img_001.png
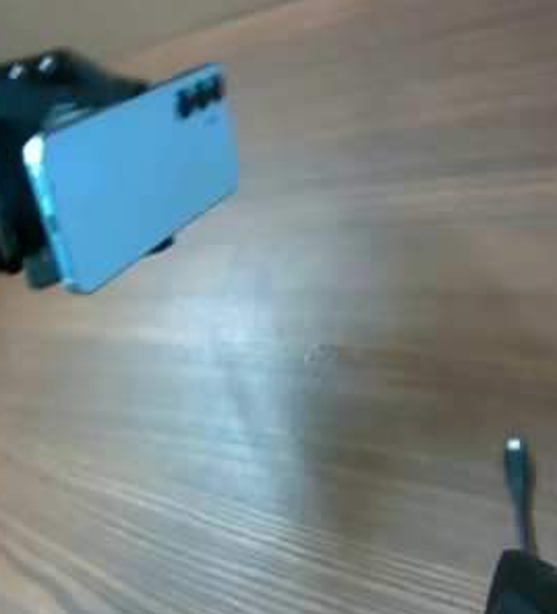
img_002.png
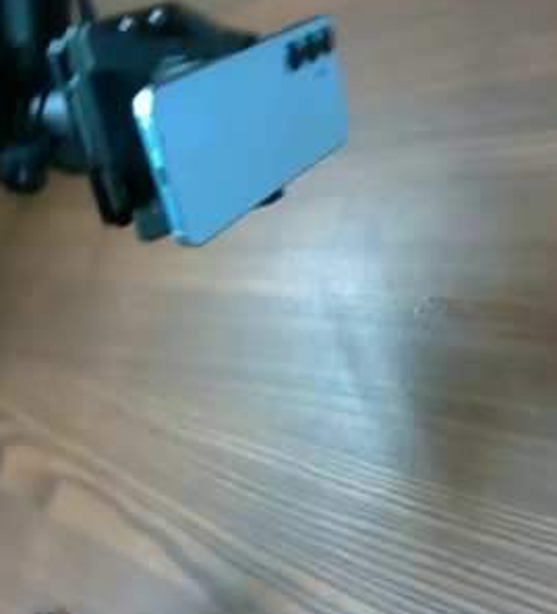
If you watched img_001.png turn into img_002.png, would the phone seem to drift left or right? right
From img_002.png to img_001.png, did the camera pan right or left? right
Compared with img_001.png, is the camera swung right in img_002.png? no
